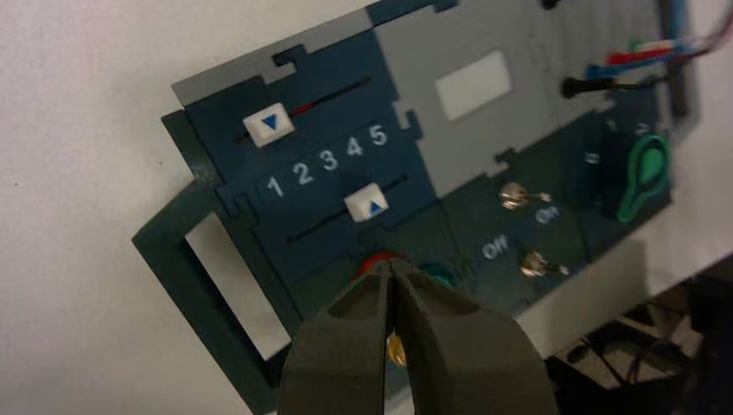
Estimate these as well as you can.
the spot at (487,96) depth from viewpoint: 22cm
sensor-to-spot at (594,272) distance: 41cm
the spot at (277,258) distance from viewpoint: 19cm
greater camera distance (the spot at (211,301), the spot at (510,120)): the spot at (510,120)
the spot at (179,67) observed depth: 23cm
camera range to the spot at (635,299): 45cm
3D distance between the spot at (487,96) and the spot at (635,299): 39cm
